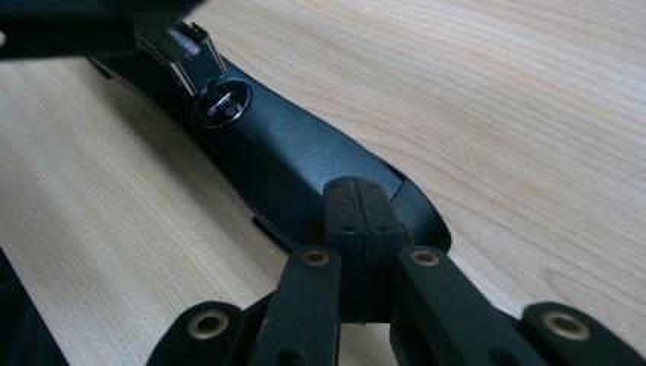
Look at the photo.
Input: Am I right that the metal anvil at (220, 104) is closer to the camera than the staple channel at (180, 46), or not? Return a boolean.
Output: False
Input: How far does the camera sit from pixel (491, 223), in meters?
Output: 0.126
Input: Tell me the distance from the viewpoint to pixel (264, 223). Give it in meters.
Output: 0.131
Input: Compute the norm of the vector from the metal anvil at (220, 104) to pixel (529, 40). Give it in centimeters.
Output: 15.4
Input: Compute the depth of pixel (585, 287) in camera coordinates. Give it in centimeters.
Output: 11.2
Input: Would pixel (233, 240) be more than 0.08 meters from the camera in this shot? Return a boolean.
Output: True
